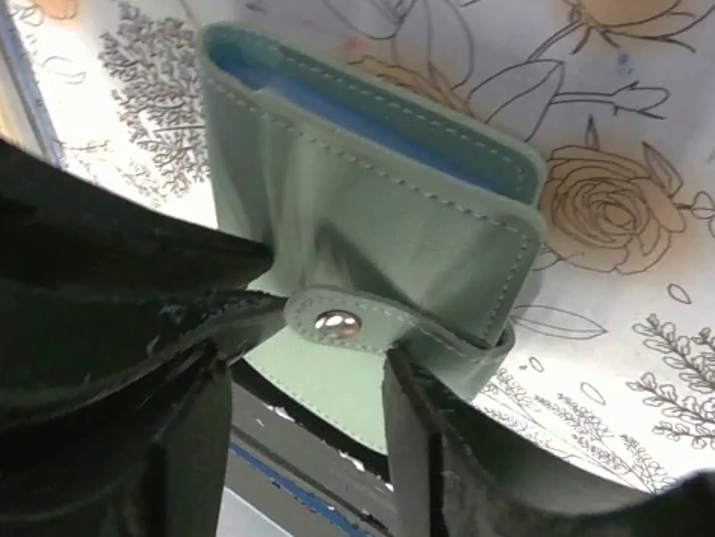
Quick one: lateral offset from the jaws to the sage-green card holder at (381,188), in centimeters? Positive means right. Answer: +1.4
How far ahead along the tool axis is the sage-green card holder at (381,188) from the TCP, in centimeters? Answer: 0.7
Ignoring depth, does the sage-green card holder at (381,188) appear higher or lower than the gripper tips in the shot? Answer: higher
